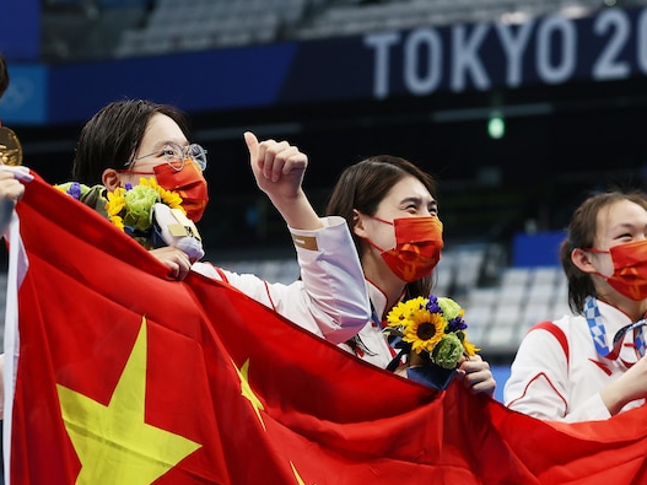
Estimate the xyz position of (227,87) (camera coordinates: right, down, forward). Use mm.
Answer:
(-1043, -1685, 30541)

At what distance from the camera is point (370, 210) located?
7.43m

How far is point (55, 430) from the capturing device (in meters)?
4.97

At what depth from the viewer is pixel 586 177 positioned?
2474 cm

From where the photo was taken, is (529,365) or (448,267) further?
(448,267)

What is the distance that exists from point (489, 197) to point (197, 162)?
20269 mm

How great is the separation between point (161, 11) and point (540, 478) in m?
27.9

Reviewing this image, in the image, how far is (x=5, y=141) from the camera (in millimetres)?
4827

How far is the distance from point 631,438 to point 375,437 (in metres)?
1.03

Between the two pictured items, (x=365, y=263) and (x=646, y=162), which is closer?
(x=365, y=263)

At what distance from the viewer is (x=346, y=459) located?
20.5 feet

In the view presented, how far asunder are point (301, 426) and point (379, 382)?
0.39m

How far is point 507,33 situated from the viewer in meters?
27.2

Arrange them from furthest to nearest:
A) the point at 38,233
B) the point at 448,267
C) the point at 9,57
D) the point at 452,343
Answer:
the point at 9,57
the point at 448,267
the point at 452,343
the point at 38,233

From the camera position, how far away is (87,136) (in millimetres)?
6777

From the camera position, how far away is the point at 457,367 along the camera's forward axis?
6.67 m

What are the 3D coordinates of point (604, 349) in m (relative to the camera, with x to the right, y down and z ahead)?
(0.77, 0.29, 7.70)

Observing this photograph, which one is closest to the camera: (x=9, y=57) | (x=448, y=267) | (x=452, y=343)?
(x=452, y=343)

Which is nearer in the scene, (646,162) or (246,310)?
(246,310)

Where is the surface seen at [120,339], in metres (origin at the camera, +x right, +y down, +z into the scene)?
(-0.38, 0.18, 5.32)

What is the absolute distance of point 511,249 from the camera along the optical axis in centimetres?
2538

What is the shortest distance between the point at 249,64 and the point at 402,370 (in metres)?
23.7

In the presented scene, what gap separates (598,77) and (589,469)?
63.5 feet
